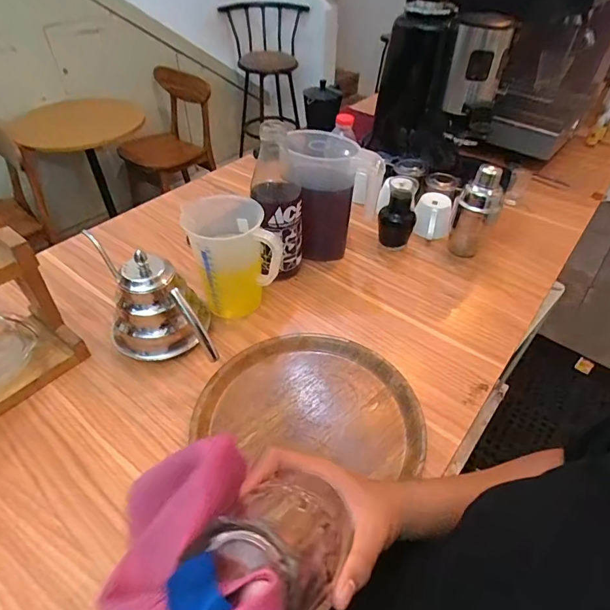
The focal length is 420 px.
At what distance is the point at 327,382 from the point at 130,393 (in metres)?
0.277

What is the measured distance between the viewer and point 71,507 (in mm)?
475

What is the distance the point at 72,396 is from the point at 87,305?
0.185m

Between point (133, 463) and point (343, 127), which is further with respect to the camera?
point (343, 127)

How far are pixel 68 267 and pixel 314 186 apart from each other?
1.576 ft

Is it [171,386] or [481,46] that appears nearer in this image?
[171,386]

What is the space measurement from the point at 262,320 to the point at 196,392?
0.550ft

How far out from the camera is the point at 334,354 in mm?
625

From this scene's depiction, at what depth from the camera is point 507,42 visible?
0.803 m

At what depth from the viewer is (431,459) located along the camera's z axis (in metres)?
0.505

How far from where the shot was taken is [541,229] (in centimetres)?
87.6

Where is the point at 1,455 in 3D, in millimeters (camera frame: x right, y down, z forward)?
(-376, 187, 519)

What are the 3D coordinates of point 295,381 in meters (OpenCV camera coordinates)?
(-0.014, 0.110, 0.596)

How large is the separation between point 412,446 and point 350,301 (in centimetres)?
28.0

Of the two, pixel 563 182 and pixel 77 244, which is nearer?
pixel 77 244

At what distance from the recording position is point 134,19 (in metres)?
2.318

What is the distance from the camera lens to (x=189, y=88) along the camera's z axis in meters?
2.562

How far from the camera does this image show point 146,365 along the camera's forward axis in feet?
2.022

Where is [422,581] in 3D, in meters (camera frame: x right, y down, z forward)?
(0.146, 0.344, 0.509)

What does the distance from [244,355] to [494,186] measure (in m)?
0.513

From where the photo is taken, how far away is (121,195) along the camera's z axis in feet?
7.568

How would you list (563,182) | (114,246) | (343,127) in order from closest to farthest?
1. (343,127)
2. (114,246)
3. (563,182)

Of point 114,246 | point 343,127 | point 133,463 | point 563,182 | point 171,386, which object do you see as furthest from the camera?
point 563,182
